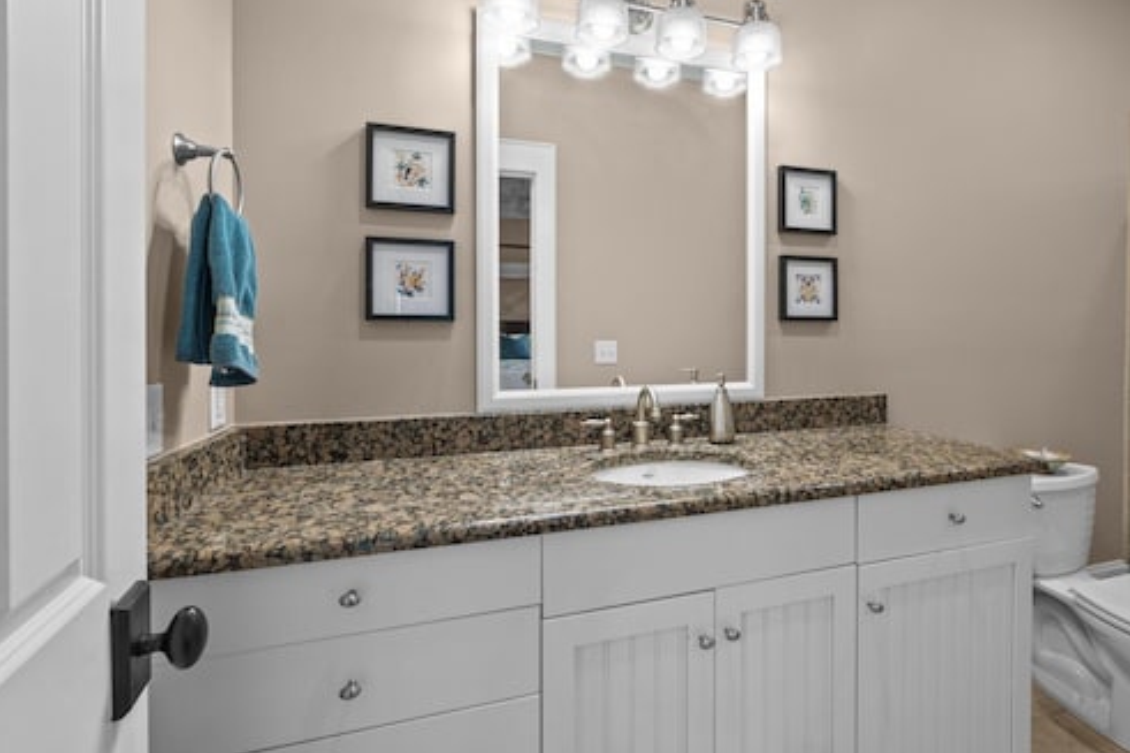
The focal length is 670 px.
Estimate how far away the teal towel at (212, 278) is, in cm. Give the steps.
Edges: (217, 193), (217, 387)
Real size: about 34.2 cm
Apparent size = 387 - 193 = 194 px
Distance = focal length * real size / apparent size = 670 * 34.2 / 194 = 118.1 cm
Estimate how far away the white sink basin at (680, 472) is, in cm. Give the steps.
Edges: (594, 473), (747, 473)
Real size: about 38.7 cm
Apparent size = 747 - 594 = 153 px
Distance = focal length * real size / apparent size = 670 * 38.7 / 153 = 169.5 cm
